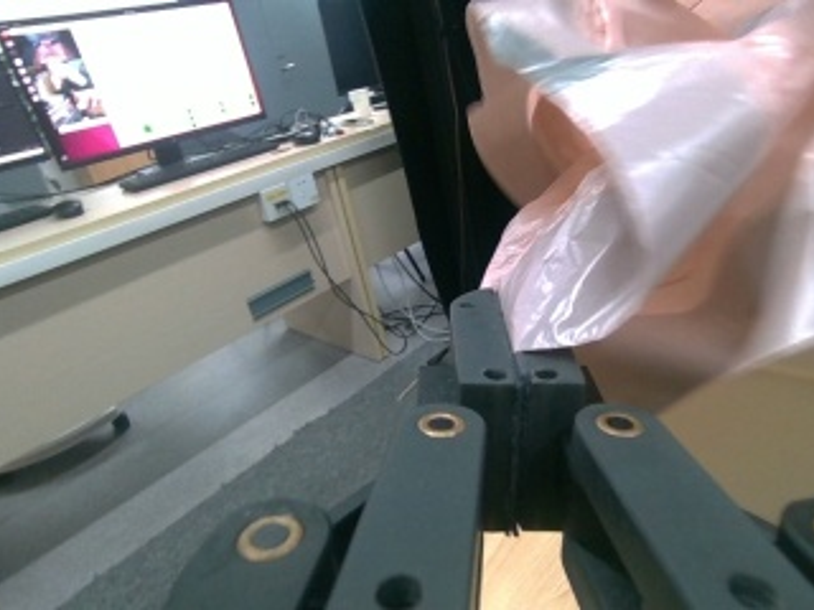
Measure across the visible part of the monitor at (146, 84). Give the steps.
Real span ≈ 59.3 cm
Endpoints: (30, 99), (252, 72)
Span in the image = sqrt((252 - 30)^2 + (99 - 72)^2) = 224 px
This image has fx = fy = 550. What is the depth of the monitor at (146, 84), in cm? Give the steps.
Depth = focal length * real span / span in the image = 550 * 59.3 / 224 = 145.6 cm
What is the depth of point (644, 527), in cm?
5.7
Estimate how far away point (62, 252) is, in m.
1.12
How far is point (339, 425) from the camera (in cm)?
158.0
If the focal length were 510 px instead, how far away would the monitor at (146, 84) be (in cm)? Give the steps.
Depth = focal length * real span / span in the image = 510 * 59.3 / 224 = 135.0 cm
